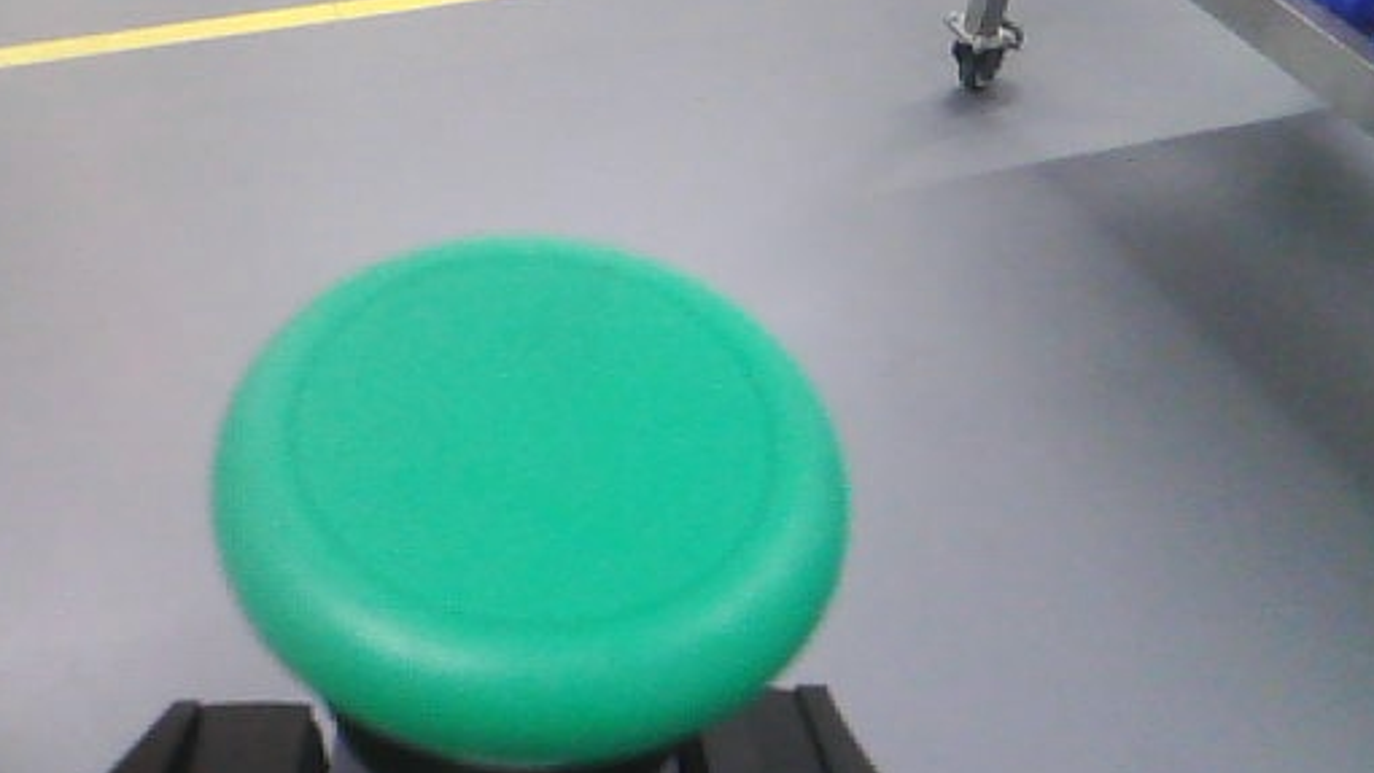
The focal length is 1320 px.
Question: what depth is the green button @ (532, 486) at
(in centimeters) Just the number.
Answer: 7.8

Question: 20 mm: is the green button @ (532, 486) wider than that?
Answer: Yes

